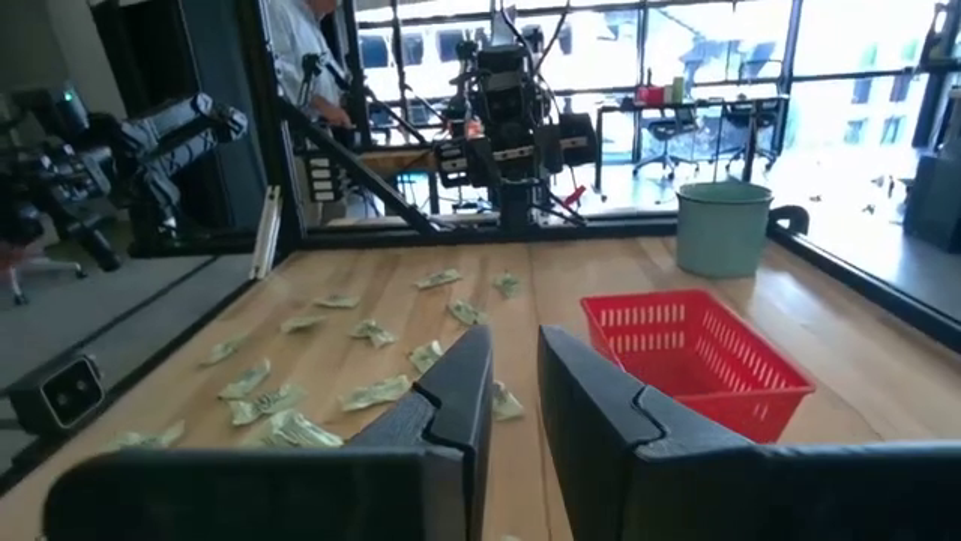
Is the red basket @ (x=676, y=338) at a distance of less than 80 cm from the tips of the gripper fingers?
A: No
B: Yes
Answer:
B
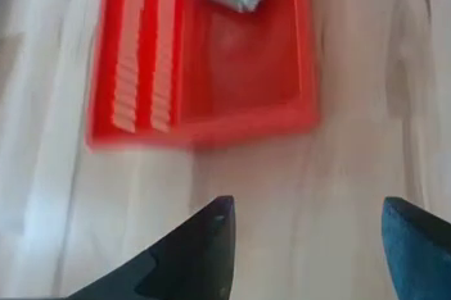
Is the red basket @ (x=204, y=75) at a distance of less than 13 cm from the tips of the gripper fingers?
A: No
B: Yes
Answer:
A
